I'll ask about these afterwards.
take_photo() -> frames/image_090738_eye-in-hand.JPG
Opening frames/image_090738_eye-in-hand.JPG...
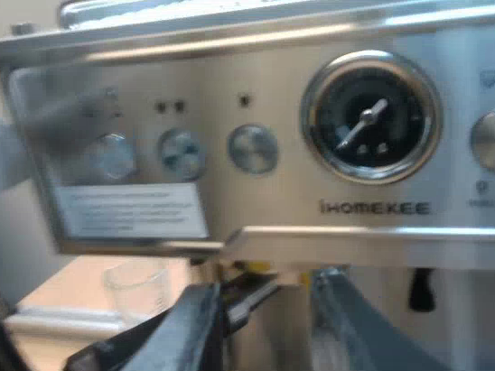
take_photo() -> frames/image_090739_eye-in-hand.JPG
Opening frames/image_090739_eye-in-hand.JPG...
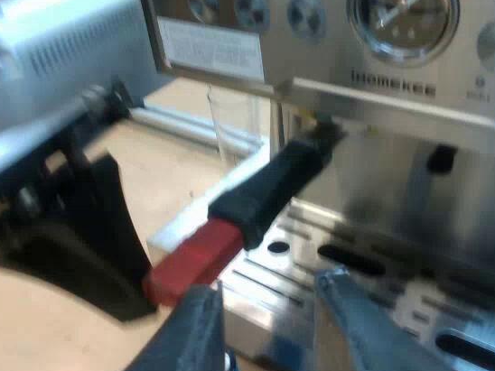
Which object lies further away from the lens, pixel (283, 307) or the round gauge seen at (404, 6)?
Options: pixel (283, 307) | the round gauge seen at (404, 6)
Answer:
pixel (283, 307)
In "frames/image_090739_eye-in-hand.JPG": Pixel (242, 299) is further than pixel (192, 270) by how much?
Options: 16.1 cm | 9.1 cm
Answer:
16.1 cm
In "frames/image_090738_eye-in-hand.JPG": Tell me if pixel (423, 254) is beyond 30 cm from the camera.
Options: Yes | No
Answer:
No
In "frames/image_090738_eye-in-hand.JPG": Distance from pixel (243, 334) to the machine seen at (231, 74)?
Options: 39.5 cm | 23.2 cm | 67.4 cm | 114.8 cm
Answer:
23.2 cm
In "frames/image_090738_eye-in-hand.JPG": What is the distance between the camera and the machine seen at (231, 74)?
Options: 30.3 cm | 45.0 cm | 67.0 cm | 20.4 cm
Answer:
20.4 cm
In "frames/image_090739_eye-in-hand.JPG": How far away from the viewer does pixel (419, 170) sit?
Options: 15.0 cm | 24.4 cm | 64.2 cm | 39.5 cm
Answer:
39.5 cm
